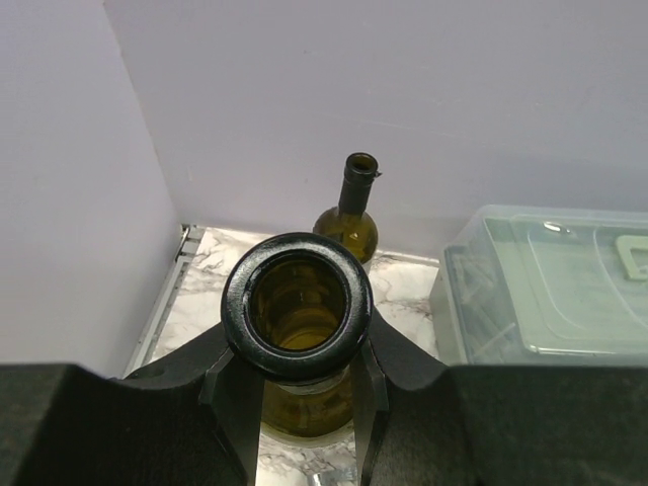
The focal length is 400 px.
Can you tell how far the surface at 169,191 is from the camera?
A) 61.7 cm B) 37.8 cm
A) 61.7 cm
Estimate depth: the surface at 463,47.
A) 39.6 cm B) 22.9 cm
A) 39.6 cm
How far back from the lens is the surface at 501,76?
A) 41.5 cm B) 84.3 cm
A) 41.5 cm
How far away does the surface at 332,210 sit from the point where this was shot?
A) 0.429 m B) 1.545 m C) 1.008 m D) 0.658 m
A) 0.429 m
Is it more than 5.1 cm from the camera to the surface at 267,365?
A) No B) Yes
B) Yes
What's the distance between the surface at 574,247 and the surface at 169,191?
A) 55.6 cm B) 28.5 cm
A) 55.6 cm
